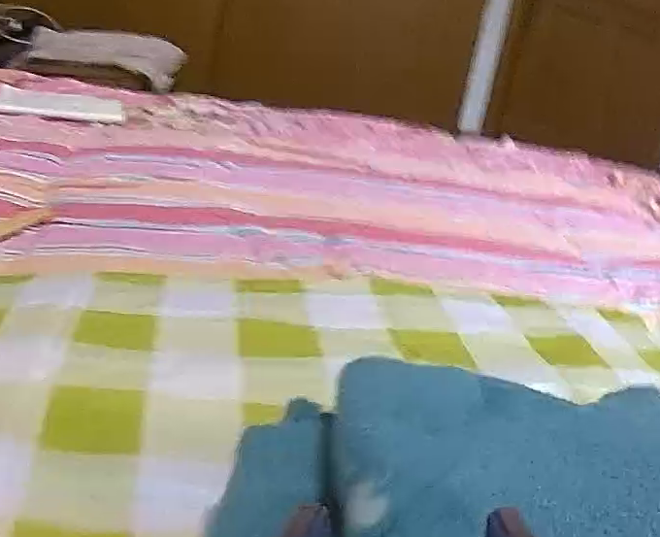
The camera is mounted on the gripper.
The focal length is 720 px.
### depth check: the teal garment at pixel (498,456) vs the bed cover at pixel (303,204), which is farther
The bed cover.

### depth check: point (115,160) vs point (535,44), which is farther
Point (535,44).

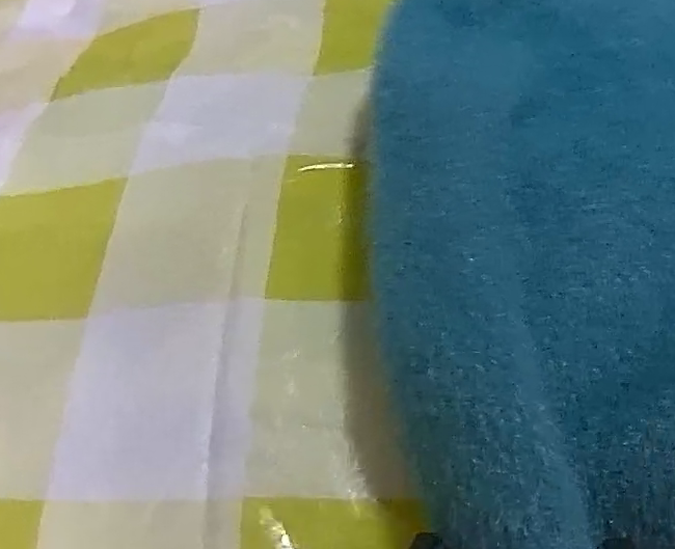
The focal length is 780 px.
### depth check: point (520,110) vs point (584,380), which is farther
Point (520,110).

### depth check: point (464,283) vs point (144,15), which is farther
Point (144,15).

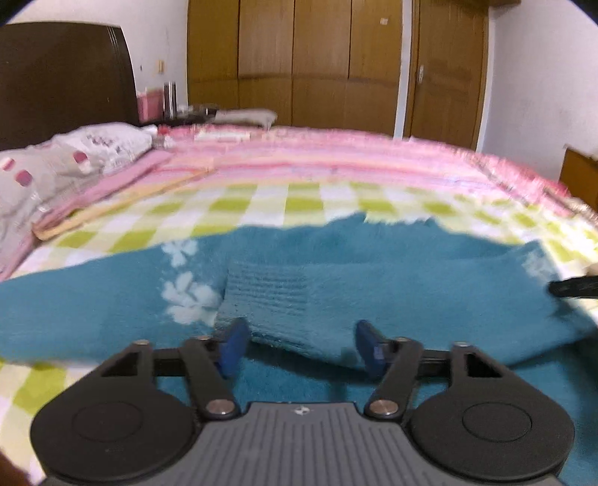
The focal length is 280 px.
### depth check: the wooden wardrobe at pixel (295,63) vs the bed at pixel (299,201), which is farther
The wooden wardrobe.

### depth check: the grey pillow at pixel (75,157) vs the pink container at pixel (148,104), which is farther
The pink container.

